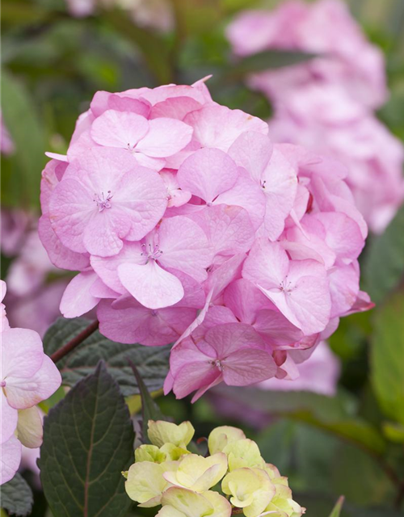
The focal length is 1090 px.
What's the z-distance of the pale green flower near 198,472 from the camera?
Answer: Maybe 412 millimeters.
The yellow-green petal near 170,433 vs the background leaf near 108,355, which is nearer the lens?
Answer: The nearer one is the yellow-green petal.
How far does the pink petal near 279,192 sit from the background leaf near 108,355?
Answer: It comes to 117 millimeters.
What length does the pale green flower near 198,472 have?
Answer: It's 23 millimeters long.
